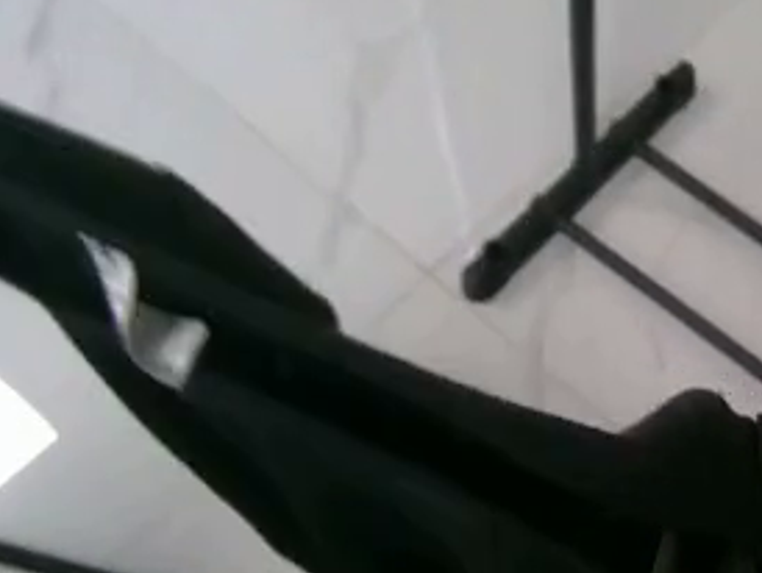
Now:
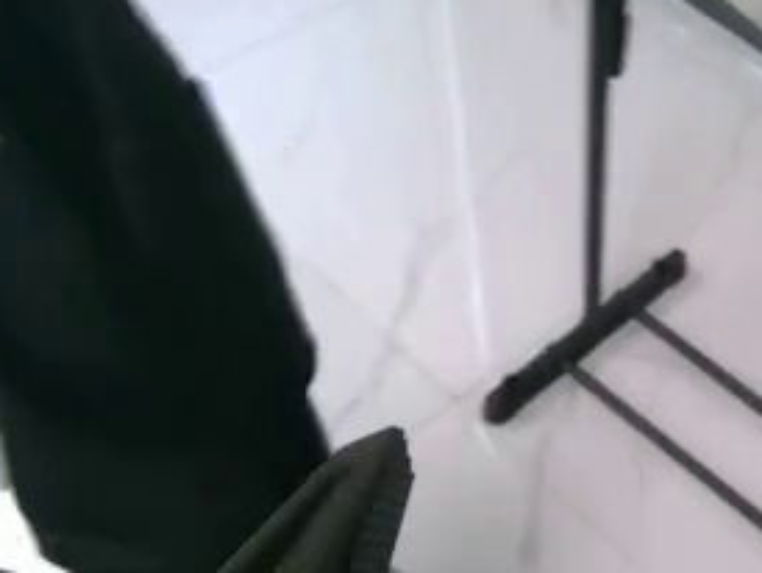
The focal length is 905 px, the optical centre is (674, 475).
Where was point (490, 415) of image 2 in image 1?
[472, 291]
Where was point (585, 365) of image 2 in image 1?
[580, 220]
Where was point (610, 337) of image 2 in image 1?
[609, 182]
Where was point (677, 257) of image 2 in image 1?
[684, 72]
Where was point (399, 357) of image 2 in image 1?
[352, 223]
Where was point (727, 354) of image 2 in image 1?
[751, 195]
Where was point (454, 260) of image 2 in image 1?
[407, 91]
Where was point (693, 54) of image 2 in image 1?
out of view
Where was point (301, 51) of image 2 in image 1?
out of view
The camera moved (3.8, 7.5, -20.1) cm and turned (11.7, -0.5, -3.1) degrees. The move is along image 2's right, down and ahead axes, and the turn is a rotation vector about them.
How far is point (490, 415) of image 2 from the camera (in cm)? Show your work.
Same point in image 1: (472, 291)
Lens distortion: small
Corrected for the turn = (472, 291) rotated by (-11.7, 0.5, 3.1) degrees = (490, 468)
Shift in y = 468 - 415 = 53 px
Pixels from centre = 468 - 475 = -7 px
Depth = (focal length · move down - pixels from centre · move ahead) / shift = (905 · 7.5 - (-7) · (-20.1)) / 53 = (6787.5 - 140.7) / 53 = 6646.8 / 53 = 125.4 cm
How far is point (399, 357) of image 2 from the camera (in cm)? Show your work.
Same point in image 1: (352, 223)
Lens distortion: small
Corrected for the turn = (352, 223) rotated by (-11.7, 0.5, 3.1) degrees = (381, 398)
Shift in y = 398 - 357 = 41 px
Pixels from centre = 398 - 475 = -77 px
Depth = (focal length · move down - pixels from centre · move ahead) / shift = (905 · 7.5 - (-77) · (-20.1)) / 41 = (6787.5 - 1547.7) / 41 = 5239.8 / 41 = 127.8 cm
